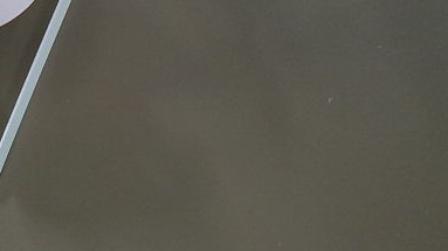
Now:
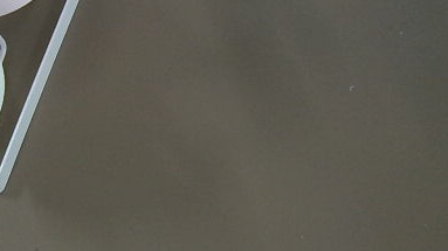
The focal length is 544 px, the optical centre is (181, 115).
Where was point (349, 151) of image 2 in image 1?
[326, 161]
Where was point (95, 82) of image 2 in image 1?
[81, 90]
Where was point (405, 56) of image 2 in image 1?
[383, 69]
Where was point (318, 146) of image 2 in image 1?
[297, 156]
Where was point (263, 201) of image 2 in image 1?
[242, 209]
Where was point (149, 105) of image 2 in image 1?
[133, 114]
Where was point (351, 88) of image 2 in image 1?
[330, 99]
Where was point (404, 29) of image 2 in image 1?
[382, 43]
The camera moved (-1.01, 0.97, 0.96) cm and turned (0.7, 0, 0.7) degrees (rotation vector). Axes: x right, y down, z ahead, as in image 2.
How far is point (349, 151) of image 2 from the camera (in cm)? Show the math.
Same point in image 1: (326, 161)
Lens distortion: small
With the camera's turn undone = (326, 161) rotated by (-0.7, 0, -0.7) degrees = (327, 166)
Disparity in x = 327 - 349 = -22 px
Pixels from centre = 327 - 181 = 146 px
Depth = (focal length · move right - pixels from centre · move ahead) / disparity = (544 · (-1.01) - 146 · 0.96) / (-22) = (-549.44 - 140.16) / (-22) = -689.6 / (-22) = 31.3 cm
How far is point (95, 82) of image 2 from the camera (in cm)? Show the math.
Same point in image 1: (81, 90)
Lens distortion: small
With the camera's turn undone = (81, 90) rotated by (-0.7, 0, -0.7) degrees = (81, 98)
Disparity in y = 98 - 82 = 16 px
Pixels from centre = 98 - 115 = -17 px
Depth = (focal length · move down - pixels from centre · move ahead) / disparity = (544 · 0.97 - (-17) · 0.96) / 16 = (527.68 - (-16.32)) / 16 = 544 / 16 = 34.0 cm
